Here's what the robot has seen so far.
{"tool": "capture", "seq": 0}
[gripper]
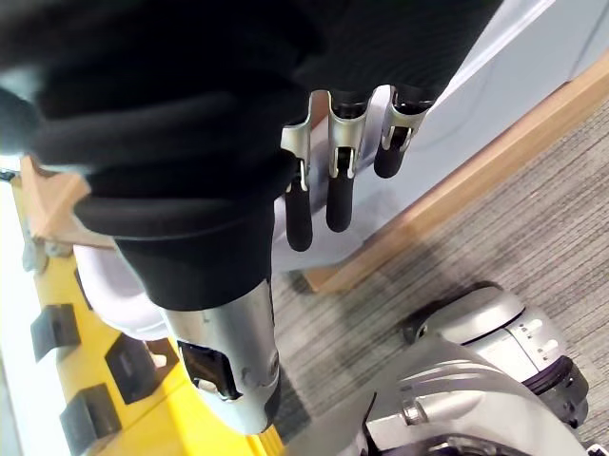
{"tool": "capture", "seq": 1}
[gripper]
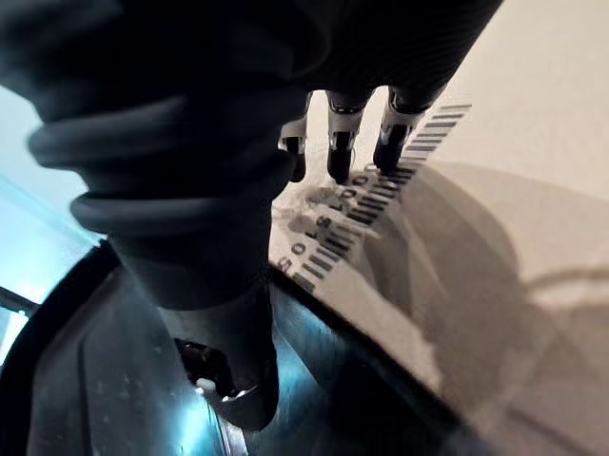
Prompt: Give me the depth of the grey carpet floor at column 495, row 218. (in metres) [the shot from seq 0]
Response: The depth is 0.523 meters.

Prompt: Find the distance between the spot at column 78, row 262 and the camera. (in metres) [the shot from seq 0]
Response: Maybe 0.207 meters.

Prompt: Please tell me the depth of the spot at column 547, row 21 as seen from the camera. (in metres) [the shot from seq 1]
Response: The spot at column 547, row 21 sits about 0.147 meters away.

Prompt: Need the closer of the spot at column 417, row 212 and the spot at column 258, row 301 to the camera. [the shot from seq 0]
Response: The spot at column 258, row 301, I think.

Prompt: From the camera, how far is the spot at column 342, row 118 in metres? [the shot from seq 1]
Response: Close to 0.126 meters.

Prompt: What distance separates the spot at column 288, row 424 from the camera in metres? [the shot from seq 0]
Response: I'd estimate 0.652 meters.

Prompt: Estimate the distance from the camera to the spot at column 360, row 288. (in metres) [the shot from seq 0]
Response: Around 0.614 meters.

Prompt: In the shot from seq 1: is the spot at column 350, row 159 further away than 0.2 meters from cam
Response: no

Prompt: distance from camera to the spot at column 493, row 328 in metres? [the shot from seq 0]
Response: Maybe 0.427 meters.

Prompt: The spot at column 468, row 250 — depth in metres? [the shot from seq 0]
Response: Roughly 0.535 meters from the viewpoint.

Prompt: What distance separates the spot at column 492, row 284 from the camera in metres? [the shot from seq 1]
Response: The spot at column 492, row 284 sits about 0.093 meters away.

